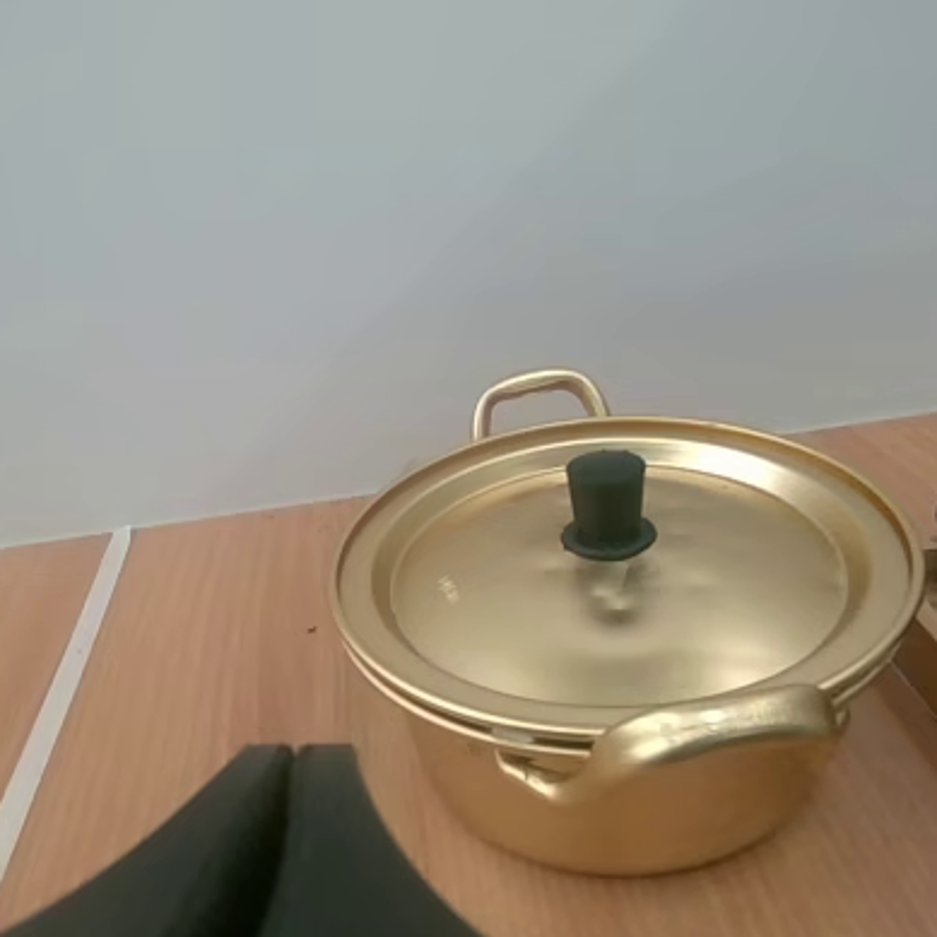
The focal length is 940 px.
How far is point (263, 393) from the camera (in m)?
0.468
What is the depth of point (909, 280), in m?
0.453
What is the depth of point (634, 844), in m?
0.250
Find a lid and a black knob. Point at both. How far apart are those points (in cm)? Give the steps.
Lid: pixel (516, 600), depth ≈ 26.6 cm
Black knob: pixel (608, 480), depth ≈ 26.4 cm
Difference across the image ≈ 4.3 cm
Depth difference = 26.6 - 26.4 = 0.2 cm
Distance = √(difference across the image² + depth difference²) = √(4.3² + 0.2²) = 4.3 cm
